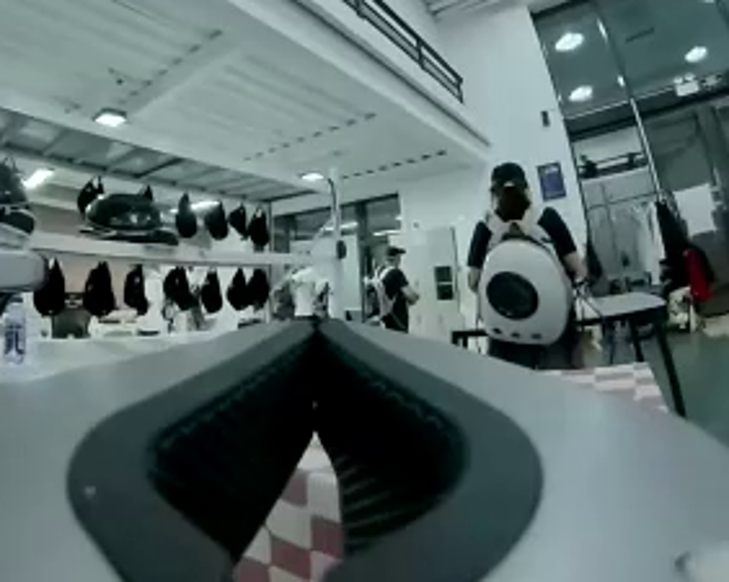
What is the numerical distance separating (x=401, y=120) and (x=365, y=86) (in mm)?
922

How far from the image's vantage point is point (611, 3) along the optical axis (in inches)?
157.84

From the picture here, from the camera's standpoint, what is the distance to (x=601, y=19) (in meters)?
4.130

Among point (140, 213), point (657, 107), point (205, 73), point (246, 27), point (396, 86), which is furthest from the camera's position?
point (657, 107)

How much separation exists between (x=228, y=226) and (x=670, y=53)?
5.633 metres

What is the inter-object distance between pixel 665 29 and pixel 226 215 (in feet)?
19.018

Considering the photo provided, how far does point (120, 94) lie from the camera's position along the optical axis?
2.696m

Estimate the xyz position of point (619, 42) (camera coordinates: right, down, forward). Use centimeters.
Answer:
(358.7, -297.9, 407.5)

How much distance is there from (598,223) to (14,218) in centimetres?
514.7

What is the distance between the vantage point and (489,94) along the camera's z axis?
4.859m

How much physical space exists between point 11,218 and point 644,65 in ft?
20.383

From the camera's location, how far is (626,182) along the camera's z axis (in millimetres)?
4238

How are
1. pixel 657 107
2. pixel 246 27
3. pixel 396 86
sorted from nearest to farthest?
pixel 246 27, pixel 396 86, pixel 657 107

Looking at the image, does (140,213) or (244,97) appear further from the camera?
(244,97)

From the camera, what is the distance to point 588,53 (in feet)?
14.182

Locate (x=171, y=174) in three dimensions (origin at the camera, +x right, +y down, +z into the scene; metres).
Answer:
(-0.993, -0.545, 1.808)

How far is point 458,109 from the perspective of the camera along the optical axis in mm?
3928

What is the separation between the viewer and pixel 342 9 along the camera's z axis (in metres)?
2.121

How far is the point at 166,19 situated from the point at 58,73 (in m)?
1.252

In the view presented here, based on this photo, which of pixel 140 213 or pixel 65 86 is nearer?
pixel 140 213

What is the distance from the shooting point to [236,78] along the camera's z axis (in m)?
2.670

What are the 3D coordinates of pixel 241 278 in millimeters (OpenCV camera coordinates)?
(-768, -56, 2459)

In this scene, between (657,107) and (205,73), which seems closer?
(205,73)
